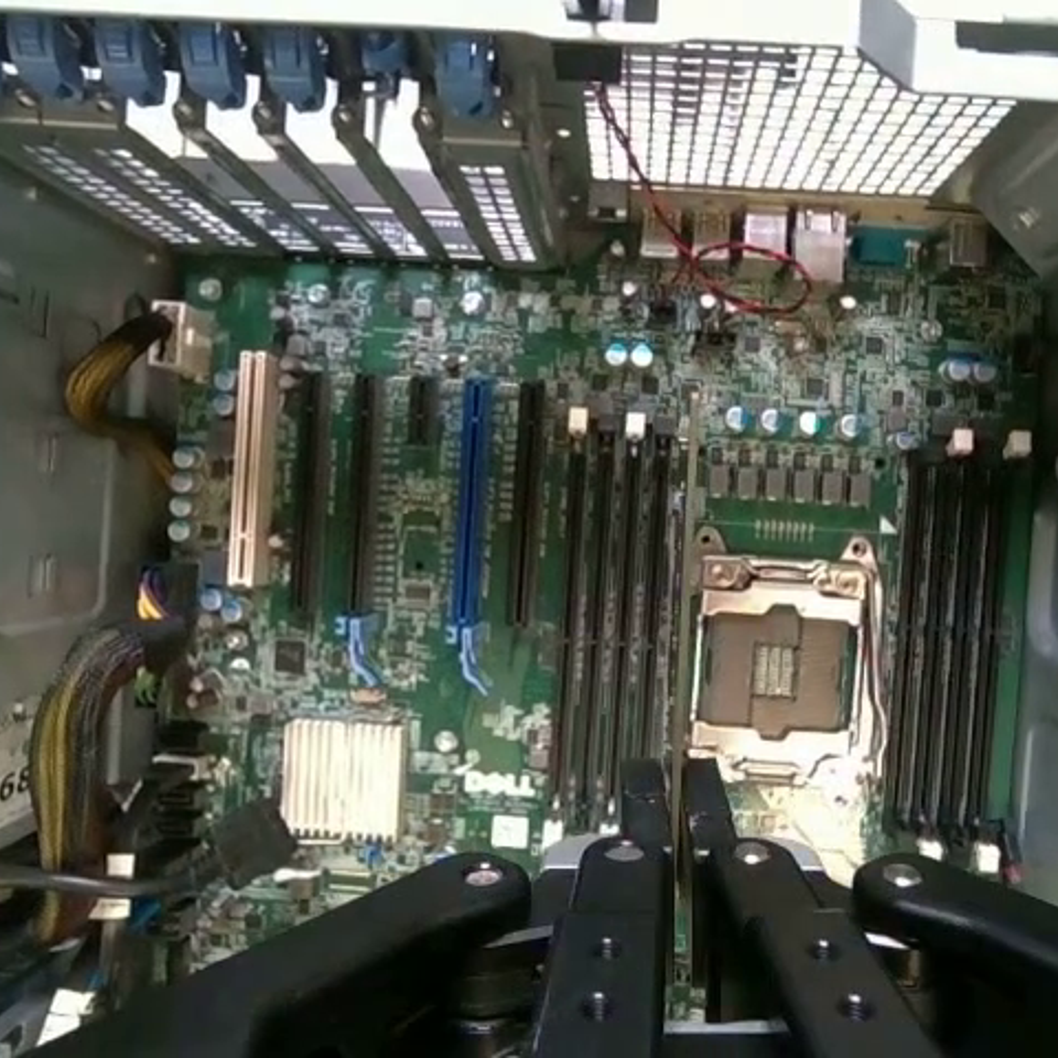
(1) To set a cup down as far from the processor socket as possible, which side of the image should it go on, right or left?
Solution: left
(2) Poking the processor socket so it moves toward the image's vertical centre line: right or left side?
Solution: right
